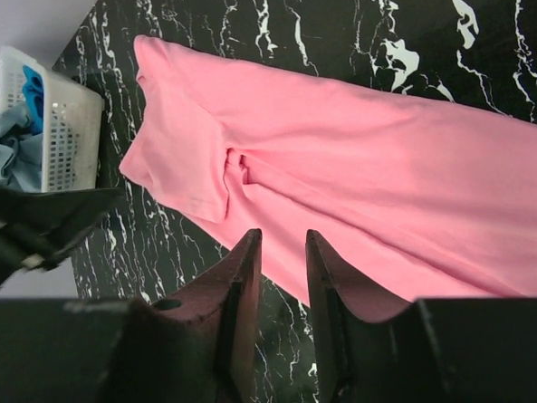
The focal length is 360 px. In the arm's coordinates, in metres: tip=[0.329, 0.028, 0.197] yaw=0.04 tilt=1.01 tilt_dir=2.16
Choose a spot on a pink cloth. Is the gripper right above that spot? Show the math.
Pink cloth: pixel (443, 198)
Spot straight below the gripper: (426, 200)
Gap right in the image ≈ 0.013 m
Gap up in the image ≈ 0.001 m
Image right, in the arm's axes = (cos(yaw), sin(yaw)) = (cos(0.04), sin(0.04)) = (0.999, 0.040)
Image up, in the arm's axes = (-sin(yaw), cos(yaw)) = (-0.040, 0.999)
Move = gap right × image right + gap up × image up = 0.013 × (0.999, 0.040) + 0.001 × (-0.040, 0.999) = (0.013, 0.002) m
Goal = tip + move = (0.329, 0.028) + (0.013, 0.002) = (0.342, 0.030) m
Length of the move = √(0.013² + 0.002²) = 0.013 m
Lined up (within 0.02 m)? 0.013 < 0.02, so yes
